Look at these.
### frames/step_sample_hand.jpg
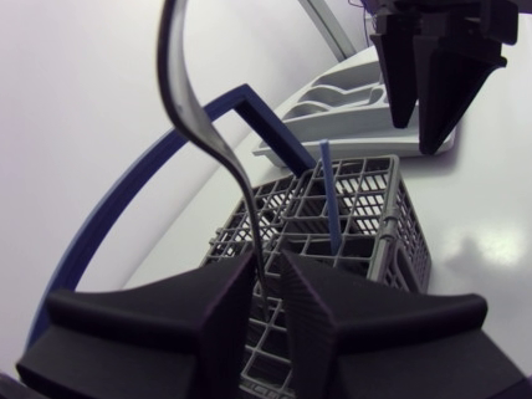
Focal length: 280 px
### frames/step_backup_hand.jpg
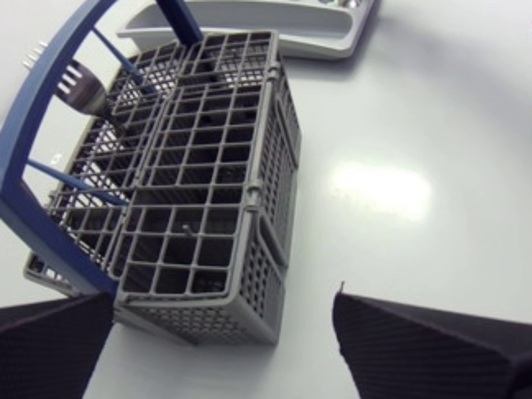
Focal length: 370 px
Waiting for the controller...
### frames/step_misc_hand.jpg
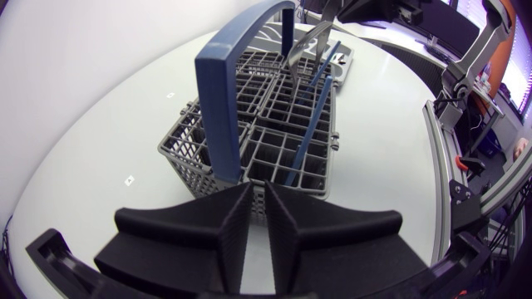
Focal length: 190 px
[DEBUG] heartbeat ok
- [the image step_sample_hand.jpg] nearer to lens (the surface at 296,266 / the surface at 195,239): surface at 296,266
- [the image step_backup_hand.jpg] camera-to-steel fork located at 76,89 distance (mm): 195
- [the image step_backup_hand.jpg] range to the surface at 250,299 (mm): 204
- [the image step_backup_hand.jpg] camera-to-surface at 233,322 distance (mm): 201
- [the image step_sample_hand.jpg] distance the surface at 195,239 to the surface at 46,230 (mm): 365
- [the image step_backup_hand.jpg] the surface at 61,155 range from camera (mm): 459
